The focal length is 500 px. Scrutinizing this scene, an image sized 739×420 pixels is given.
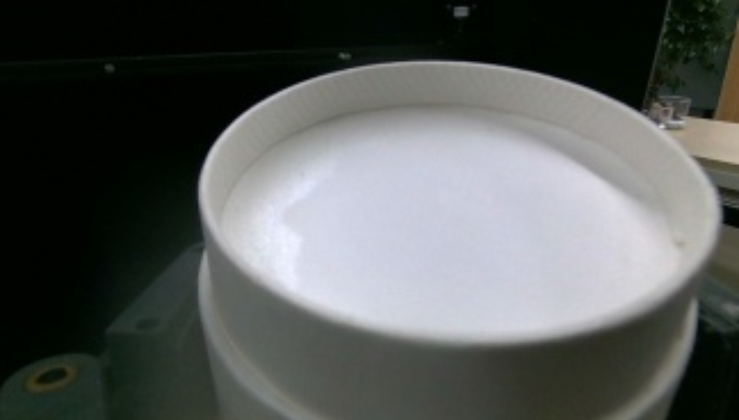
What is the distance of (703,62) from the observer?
12.498 ft

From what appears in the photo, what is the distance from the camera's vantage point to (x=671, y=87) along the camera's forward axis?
154.18 inches

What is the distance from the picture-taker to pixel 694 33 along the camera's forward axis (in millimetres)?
3750

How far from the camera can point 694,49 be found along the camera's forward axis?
378.7cm

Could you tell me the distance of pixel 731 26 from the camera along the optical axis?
3.73 m

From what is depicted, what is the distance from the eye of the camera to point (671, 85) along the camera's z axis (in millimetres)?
3911

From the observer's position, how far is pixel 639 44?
107.8cm
